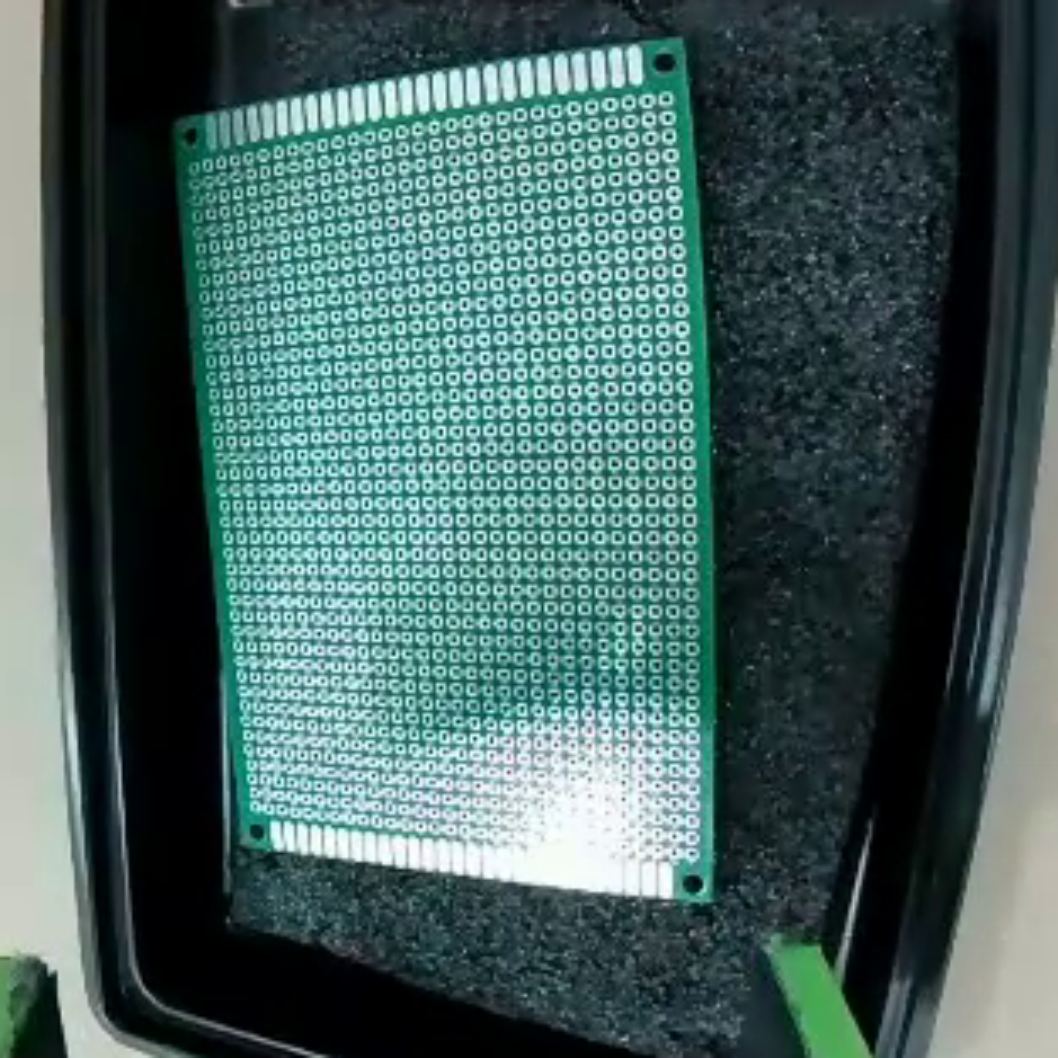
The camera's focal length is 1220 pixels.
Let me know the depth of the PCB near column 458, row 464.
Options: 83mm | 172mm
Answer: 172mm
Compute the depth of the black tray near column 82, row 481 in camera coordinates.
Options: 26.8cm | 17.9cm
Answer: 17.9cm
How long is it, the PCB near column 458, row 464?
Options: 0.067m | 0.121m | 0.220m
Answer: 0.121m
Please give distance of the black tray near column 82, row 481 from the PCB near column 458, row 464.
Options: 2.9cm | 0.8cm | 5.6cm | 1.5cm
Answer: 5.6cm
